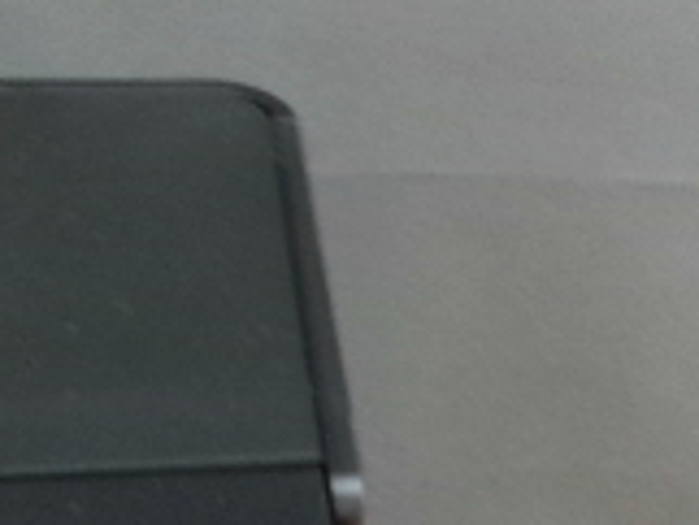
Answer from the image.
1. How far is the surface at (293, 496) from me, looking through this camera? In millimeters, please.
I'd say 182 mm.
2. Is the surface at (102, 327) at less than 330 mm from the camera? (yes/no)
yes
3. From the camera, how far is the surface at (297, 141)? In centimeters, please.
Looks like 26.9 cm.
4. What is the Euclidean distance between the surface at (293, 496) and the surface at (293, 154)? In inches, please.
It comes to 3.9 in.
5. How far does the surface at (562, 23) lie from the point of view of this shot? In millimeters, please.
Maybe 462 mm.
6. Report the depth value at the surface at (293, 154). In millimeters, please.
Somewhere near 265 mm.
